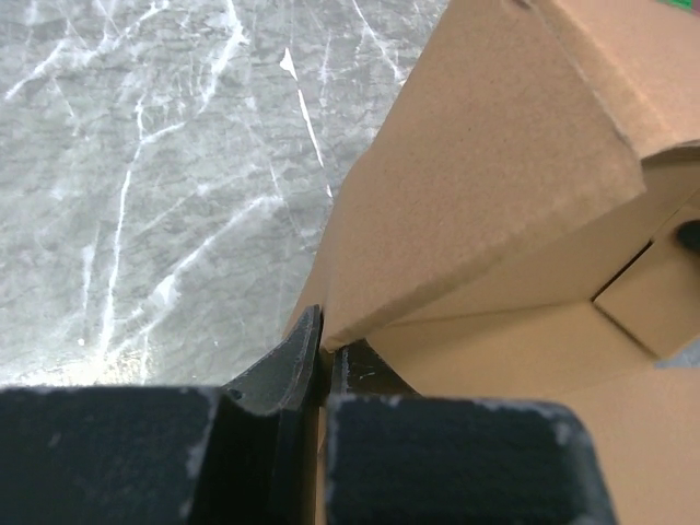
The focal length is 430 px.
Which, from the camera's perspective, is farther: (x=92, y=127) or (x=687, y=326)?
(x=687, y=326)

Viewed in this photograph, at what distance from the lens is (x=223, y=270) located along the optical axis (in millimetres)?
249

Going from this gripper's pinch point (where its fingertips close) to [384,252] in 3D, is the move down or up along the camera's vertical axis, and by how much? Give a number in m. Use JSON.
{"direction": "up", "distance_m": 0.021}

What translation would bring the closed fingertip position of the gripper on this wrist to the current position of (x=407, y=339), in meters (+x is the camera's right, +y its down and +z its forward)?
(0.039, 0.025, 0.094)

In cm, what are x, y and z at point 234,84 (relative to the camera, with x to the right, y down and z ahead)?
(-7.8, -12.4, 29.1)

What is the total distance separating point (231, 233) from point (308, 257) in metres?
0.050

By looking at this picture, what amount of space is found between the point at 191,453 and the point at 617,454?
1.022 feet

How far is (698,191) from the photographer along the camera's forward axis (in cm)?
25.2

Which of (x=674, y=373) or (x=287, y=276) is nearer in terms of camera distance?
(x=287, y=276)

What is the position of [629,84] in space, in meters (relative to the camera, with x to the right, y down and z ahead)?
(0.048, -0.031, 0.072)

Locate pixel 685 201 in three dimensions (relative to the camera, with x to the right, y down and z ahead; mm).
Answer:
(204, -39, 257)

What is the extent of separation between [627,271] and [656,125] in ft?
0.891

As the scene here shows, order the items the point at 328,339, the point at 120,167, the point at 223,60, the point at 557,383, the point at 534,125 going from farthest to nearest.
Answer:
the point at 223,60, the point at 557,383, the point at 120,167, the point at 328,339, the point at 534,125

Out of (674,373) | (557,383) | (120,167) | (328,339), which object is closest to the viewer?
(328,339)

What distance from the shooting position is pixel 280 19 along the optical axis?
32.4 cm

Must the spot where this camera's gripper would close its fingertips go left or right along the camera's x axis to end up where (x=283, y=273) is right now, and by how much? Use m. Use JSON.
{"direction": "left", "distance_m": 0.034}

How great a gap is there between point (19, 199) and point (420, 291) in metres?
0.232

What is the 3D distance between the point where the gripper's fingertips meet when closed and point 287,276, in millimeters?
117

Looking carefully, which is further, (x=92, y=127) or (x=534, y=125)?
(x=92, y=127)

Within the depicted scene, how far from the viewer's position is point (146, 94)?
265 millimetres

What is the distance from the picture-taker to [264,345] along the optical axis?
0.244 m

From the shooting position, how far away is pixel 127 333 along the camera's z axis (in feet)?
0.723

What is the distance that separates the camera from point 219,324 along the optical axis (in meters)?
0.239

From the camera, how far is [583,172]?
0.229 feet

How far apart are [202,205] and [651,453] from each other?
1.062 ft

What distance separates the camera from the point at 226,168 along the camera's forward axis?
27.0 centimetres

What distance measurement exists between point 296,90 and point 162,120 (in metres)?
0.097
